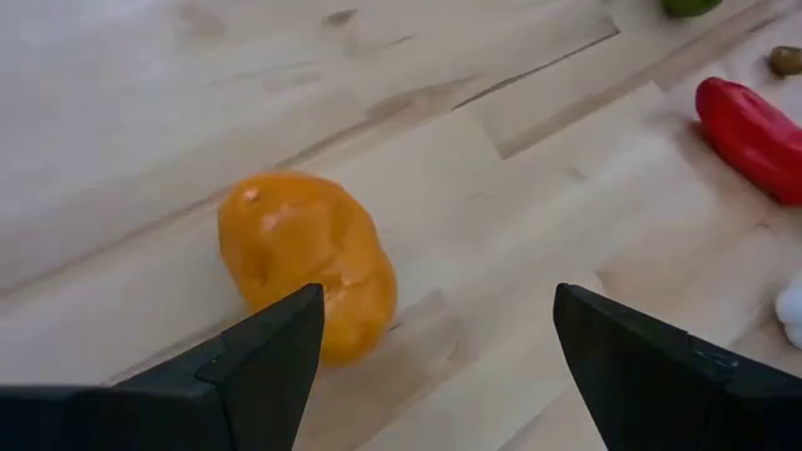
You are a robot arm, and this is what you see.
A graduated filter darkens the photo progressively toward its top edge. Which of the red pepper near (753, 133) or the orange pepper near (296, 229) gets darkened more?
[A] the red pepper
[B] the orange pepper
Answer: A
In an unmirrored copy of the camera image, which side of the orange pepper near (296, 229) would the red pepper near (753, 133) appear on: left or right?
[A] left
[B] right
Answer: B
If I nudge the orange pepper near (296, 229) closer to the red pepper near (753, 133), which way does it travel in the photo, left or right?
[A] right
[B] left
Answer: A
